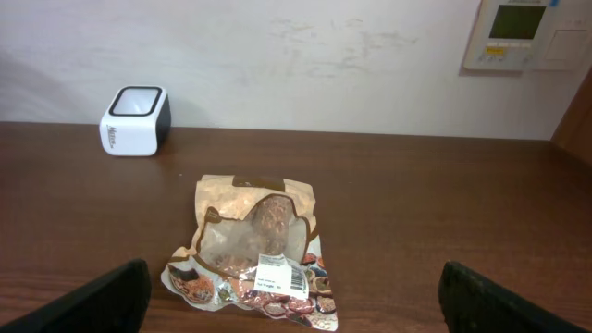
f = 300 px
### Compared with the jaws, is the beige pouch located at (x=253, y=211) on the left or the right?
Left, judging by the image.

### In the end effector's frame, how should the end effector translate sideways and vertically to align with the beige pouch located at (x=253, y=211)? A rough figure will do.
You'd move 0.05 metres left and 0.12 metres down.

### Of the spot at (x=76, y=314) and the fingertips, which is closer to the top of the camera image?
The fingertips are closer to the top edge than the spot at (x=76, y=314).

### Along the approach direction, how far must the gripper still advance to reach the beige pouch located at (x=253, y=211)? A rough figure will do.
Close to 0.22 metres.

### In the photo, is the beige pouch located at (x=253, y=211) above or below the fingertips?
In the photo, the beige pouch located at (x=253, y=211) is above the fingertips.

